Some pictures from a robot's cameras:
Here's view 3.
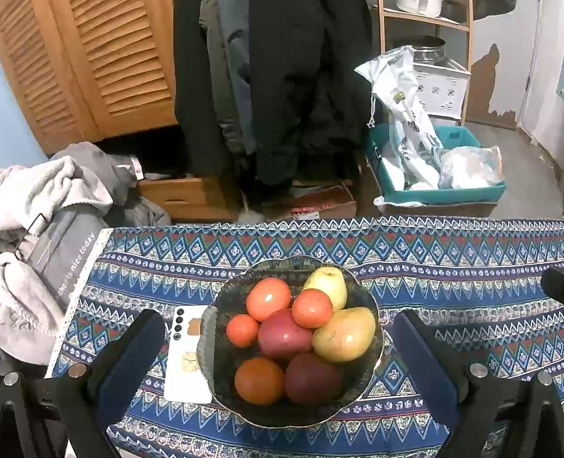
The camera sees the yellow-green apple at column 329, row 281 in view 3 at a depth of 0.341 m.
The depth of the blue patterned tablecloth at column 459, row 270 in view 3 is 0.398 m.
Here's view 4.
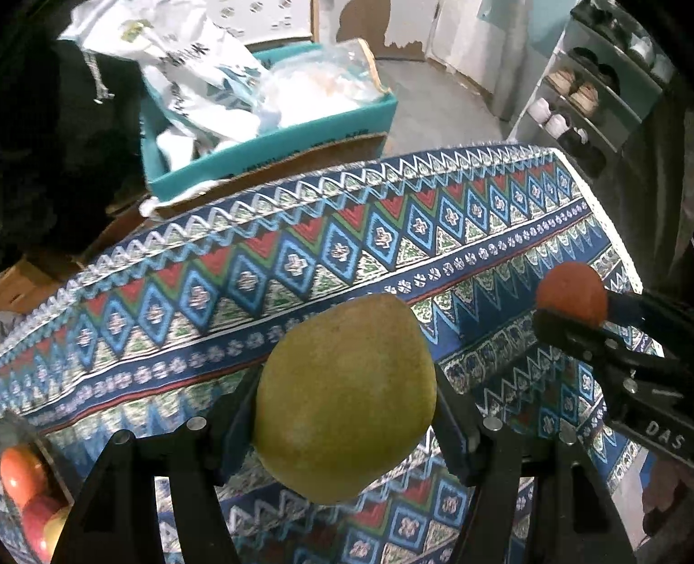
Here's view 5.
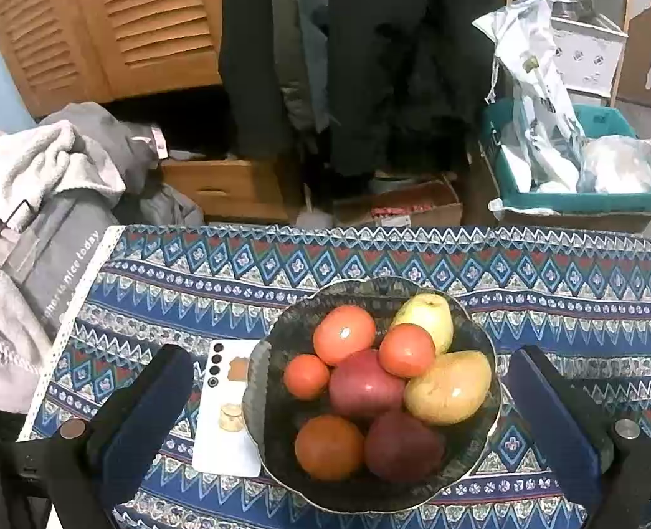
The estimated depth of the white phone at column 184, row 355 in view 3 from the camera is 0.356 m.
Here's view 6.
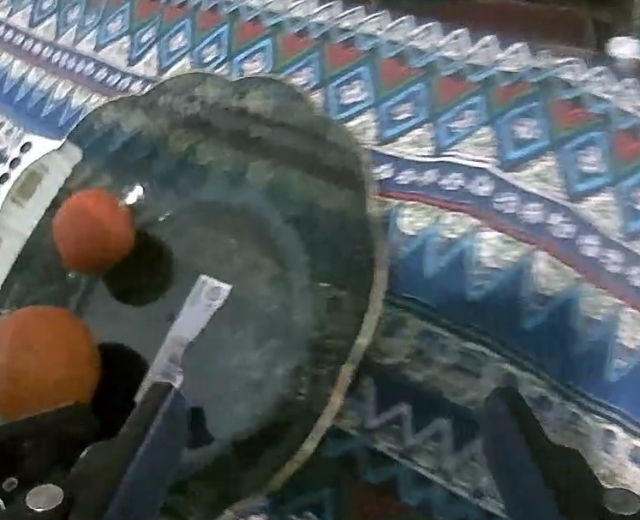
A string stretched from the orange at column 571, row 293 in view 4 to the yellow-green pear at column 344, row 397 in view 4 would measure 0.121 m.
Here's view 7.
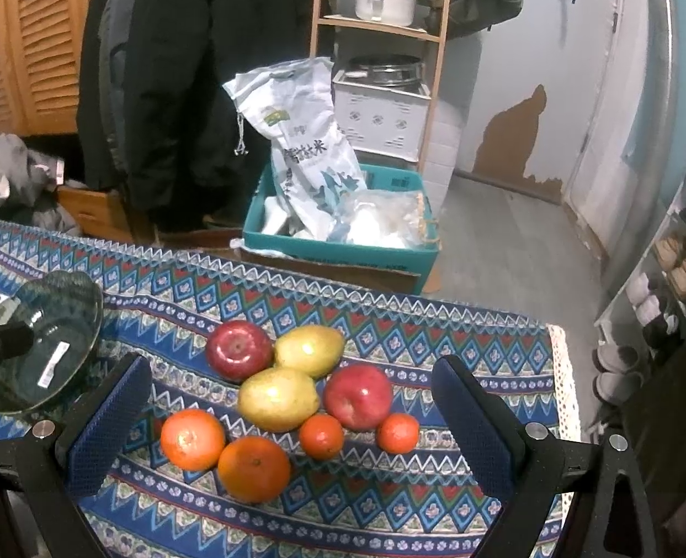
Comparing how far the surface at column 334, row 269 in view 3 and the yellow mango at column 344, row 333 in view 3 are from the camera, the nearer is the yellow mango at column 344, row 333 in view 3.
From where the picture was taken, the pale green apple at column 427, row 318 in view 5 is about 0.337 m away.
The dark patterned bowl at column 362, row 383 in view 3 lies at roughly 0.270 m from the camera.
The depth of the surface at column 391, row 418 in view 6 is 0.198 m.
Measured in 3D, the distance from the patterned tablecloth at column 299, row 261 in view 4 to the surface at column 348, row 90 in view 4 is 0.290 m.
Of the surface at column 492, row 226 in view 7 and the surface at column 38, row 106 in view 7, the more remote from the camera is the surface at column 492, row 226 in view 7.
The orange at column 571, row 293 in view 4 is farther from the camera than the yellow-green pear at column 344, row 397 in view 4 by 0.032 m.
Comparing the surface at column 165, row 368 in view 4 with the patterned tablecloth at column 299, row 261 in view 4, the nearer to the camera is the surface at column 165, row 368 in view 4.
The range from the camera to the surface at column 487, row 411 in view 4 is 0.174 m.
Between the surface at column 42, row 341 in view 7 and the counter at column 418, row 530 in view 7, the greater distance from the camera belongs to the surface at column 42, row 341 in view 7.
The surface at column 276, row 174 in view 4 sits 0.324 m from the camera.
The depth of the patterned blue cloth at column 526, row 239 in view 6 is 0.220 m.
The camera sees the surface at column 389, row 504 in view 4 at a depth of 0.140 m.
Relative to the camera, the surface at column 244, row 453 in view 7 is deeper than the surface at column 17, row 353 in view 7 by 0.161 m.
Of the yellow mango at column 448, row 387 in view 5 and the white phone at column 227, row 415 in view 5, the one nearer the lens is the yellow mango.
